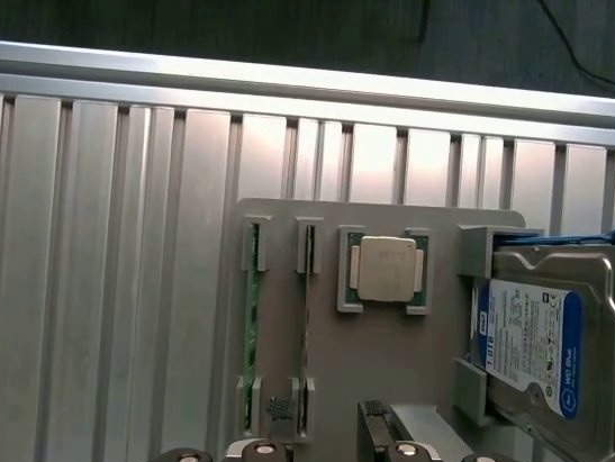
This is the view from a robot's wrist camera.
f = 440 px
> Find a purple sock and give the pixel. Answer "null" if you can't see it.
null
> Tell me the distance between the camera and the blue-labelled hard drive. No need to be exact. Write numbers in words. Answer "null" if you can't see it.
Two hundred twenty-two millimetres
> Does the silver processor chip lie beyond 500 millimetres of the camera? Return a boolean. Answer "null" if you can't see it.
False
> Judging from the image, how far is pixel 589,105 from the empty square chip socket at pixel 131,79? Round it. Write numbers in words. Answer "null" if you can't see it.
null
